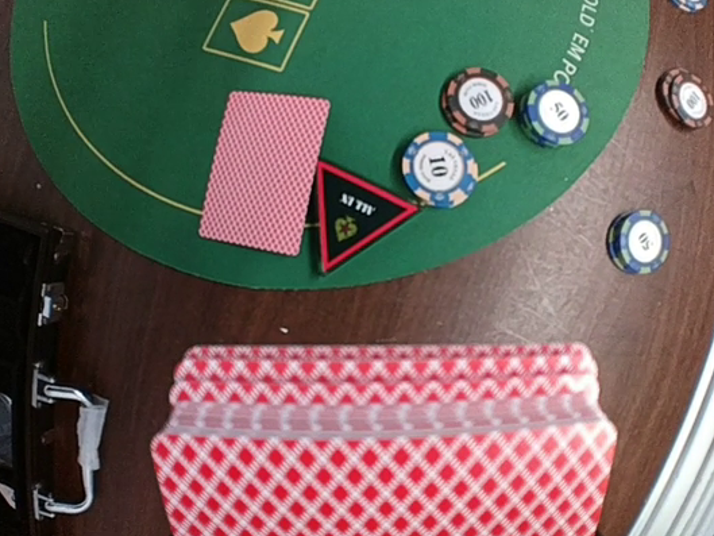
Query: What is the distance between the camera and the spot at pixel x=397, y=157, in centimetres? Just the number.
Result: 25.2
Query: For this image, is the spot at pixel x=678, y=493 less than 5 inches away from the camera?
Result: no
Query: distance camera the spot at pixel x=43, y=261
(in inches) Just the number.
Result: 9.0
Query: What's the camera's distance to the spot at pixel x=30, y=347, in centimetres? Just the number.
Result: 23.1
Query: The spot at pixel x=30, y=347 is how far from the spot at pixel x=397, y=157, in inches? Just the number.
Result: 10.0
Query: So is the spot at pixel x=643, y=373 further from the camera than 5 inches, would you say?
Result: yes
